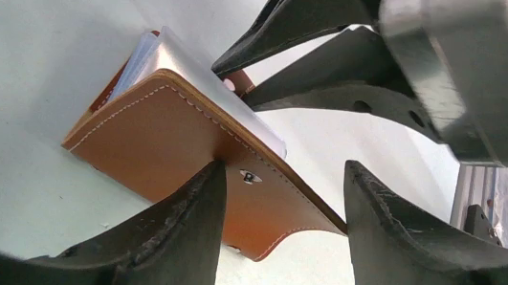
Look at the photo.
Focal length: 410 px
How far is the fingertip position from the card holder at (x=149, y=135)? 1.9 inches.
